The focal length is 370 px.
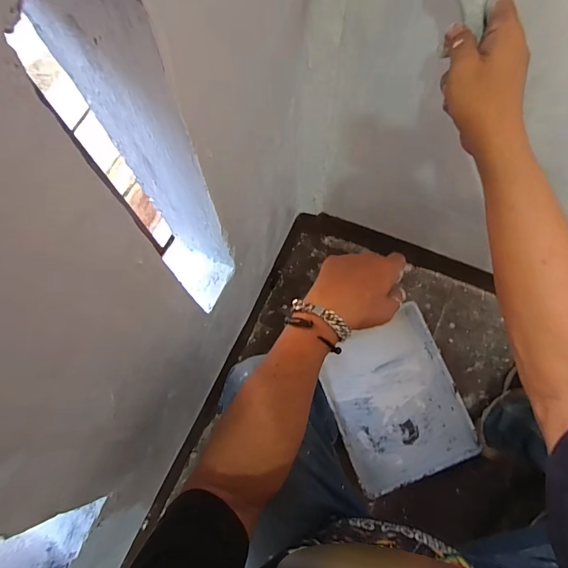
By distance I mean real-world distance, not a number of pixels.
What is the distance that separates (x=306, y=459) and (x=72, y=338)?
0.294m

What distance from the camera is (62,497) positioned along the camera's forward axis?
1.293ft

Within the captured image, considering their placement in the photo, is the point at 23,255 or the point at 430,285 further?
the point at 430,285

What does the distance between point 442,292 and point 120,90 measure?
910 mm

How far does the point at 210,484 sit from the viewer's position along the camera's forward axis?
1.202 feet

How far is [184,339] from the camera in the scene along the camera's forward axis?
55.4 centimetres

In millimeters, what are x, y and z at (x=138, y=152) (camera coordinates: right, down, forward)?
(-164, -149, 423)

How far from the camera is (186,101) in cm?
31.7

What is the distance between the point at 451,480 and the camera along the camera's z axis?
0.850 m

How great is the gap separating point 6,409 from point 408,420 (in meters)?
0.803

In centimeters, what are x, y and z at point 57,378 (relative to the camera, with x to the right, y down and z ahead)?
(-18.4, 7.7, 30.4)

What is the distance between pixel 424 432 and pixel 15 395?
82.1 cm

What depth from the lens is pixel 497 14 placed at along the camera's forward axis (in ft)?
1.054

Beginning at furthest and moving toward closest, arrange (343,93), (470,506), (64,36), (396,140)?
(470,506), (396,140), (343,93), (64,36)

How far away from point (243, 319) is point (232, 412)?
48.0 cm

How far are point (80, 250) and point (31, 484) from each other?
8.42 inches

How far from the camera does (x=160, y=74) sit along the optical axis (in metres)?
0.285

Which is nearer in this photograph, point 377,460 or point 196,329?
point 196,329

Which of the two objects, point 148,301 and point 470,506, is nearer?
point 148,301

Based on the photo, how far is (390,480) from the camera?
31.69 inches

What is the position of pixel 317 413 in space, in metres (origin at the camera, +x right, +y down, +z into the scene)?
(0.045, 0.174, 0.500)

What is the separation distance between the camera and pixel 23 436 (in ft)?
0.950

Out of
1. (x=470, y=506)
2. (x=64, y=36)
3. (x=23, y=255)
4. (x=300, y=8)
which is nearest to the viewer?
(x=23, y=255)
